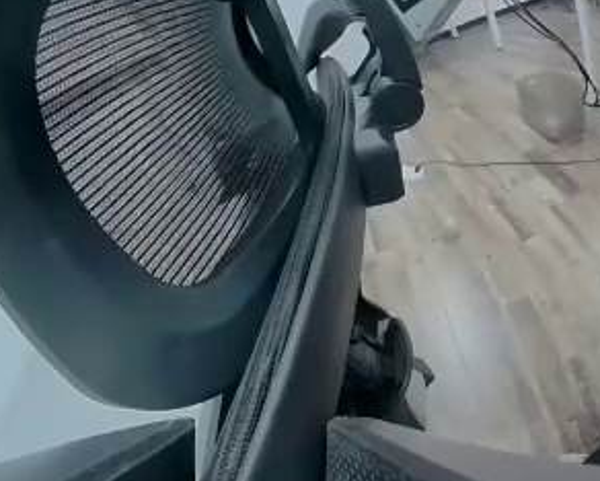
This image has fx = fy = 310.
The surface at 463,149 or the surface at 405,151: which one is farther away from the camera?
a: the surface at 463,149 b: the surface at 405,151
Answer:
b
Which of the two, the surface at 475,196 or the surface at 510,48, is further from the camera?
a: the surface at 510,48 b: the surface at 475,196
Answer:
a
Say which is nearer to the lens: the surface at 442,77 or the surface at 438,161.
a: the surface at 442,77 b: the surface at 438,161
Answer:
b
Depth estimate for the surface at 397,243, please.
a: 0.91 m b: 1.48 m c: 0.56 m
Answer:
b
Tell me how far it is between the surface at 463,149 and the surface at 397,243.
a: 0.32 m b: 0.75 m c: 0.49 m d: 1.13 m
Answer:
b
